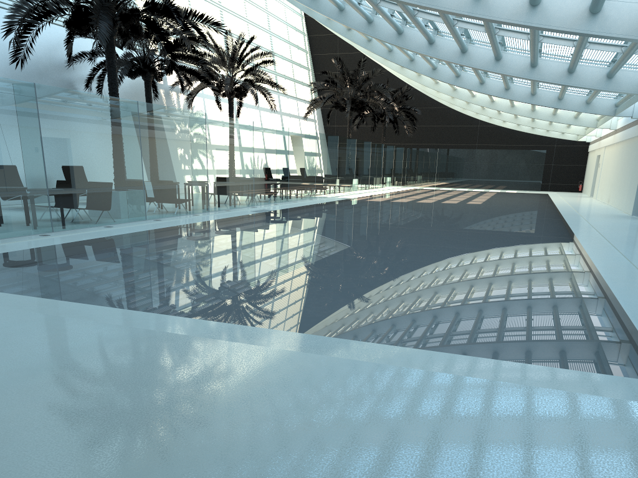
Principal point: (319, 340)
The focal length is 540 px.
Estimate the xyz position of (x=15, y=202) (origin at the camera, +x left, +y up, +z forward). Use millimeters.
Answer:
(5394, 2447, 9666)

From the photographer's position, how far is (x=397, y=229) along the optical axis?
1297 centimetres

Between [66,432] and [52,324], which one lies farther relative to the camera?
[52,324]

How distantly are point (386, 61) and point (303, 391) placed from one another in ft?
91.1

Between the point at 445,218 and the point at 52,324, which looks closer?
the point at 52,324

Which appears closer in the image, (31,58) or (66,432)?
(66,432)

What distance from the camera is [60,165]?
413 inches

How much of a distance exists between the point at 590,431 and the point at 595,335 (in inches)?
89.1

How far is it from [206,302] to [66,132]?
275 inches

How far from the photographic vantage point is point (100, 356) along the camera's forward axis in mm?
3993

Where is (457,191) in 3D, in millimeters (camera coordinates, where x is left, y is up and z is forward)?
(-8926, 9577, 34974)

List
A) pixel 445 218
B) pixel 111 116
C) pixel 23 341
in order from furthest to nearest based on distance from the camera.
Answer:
pixel 445 218
pixel 111 116
pixel 23 341

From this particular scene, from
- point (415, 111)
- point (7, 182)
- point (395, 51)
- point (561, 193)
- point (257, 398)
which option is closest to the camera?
point (257, 398)

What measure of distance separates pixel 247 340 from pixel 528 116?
2574cm

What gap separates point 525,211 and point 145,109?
13508 mm

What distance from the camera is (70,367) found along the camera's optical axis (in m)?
3.76

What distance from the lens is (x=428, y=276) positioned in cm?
749

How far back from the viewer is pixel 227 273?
731cm

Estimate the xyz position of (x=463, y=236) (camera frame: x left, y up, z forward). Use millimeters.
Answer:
(-3195, 2291, 11980)

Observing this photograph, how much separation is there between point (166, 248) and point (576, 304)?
6493 mm

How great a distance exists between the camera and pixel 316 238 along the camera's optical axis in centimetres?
1097

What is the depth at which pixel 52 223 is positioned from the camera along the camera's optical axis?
10480 millimetres

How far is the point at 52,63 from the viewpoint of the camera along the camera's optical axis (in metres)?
18.1
